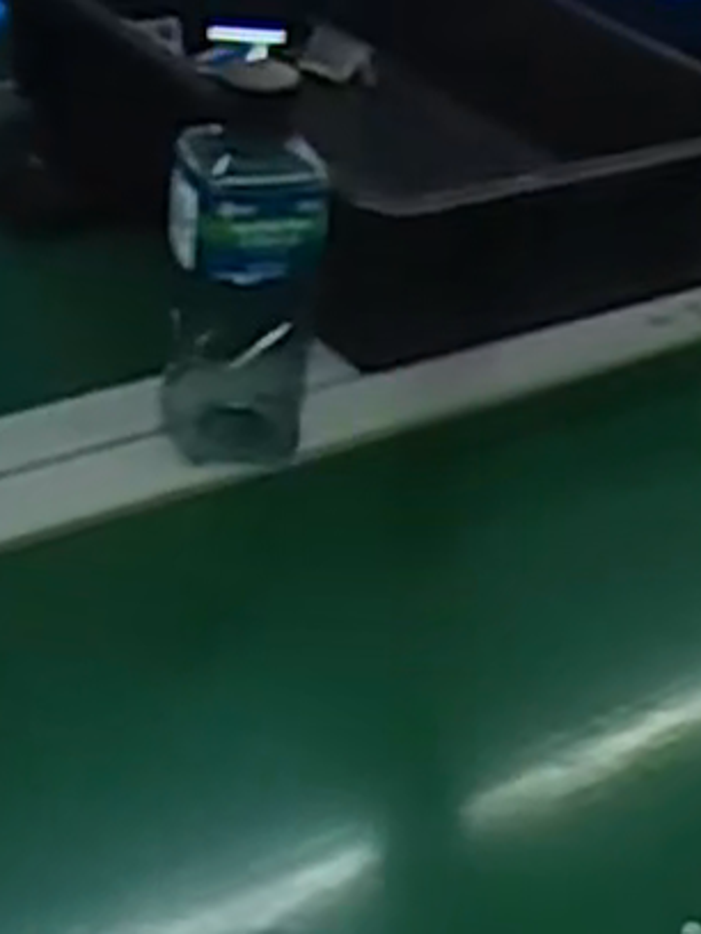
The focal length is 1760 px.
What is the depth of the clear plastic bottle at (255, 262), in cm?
74.1
